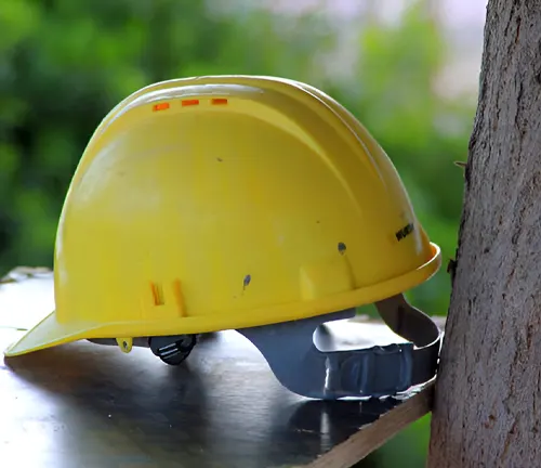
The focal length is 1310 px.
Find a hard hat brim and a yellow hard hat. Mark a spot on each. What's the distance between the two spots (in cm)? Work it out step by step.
Hard hat brim: at (284, 314), depth ≈ 81.4 cm
Yellow hard hat: at (236, 225), depth ≈ 82.3 cm
Gap across the image ≈ 6.3 cm
Depth gap = 82.3 - 81.4 = 0.9 cm
Straight-line distance = sqrt(gap across the image^2 + depth gap^2) = sqrt(6.3^2 + 0.9^2) = 6.4 cm
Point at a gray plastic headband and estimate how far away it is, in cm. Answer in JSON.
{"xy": [350, 364], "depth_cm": 83.7}
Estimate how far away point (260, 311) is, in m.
0.817
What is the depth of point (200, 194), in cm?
82.9
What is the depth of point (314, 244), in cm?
82.3
